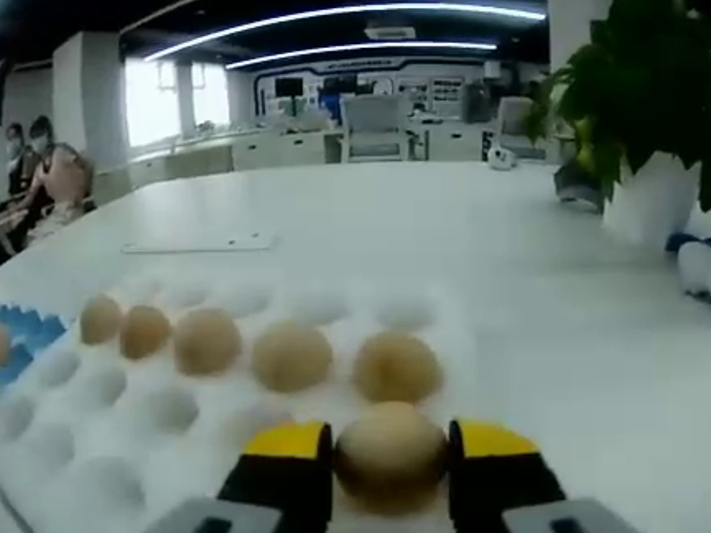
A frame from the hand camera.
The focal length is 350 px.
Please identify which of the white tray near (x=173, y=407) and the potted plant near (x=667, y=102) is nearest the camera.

The white tray.

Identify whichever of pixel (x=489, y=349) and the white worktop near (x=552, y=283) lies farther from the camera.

The white worktop near (x=552, y=283).

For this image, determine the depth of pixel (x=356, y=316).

204 mm.

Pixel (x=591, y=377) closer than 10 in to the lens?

Yes.

